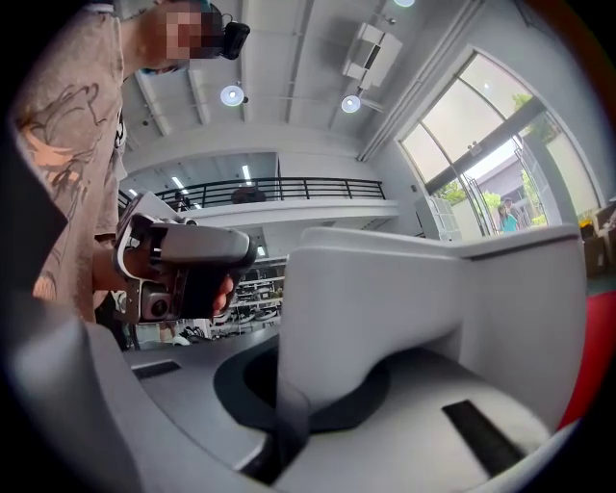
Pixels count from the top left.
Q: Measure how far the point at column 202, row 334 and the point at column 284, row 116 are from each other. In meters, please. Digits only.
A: 5.863
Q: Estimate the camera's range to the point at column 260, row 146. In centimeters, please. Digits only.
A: 357.1
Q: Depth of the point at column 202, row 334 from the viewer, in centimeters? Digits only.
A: 182.4
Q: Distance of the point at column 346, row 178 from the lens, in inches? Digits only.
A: 152.8
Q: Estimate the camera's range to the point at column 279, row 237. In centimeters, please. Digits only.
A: 427.0
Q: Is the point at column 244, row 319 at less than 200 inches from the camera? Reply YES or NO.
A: YES
